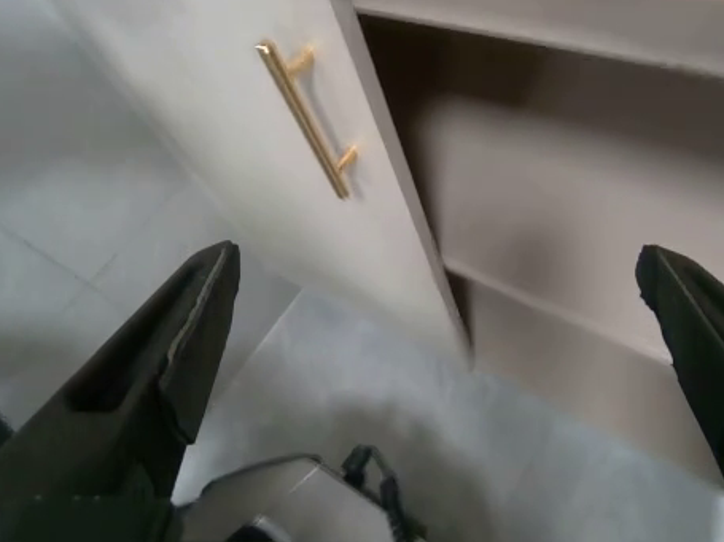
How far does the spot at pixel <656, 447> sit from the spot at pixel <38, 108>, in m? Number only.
0.768

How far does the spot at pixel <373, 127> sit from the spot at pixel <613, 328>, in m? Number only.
0.272

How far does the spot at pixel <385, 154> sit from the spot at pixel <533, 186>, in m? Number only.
0.238

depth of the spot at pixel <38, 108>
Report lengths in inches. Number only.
21.3

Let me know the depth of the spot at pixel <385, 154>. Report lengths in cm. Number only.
35.2

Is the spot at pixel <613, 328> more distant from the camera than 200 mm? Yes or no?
Yes

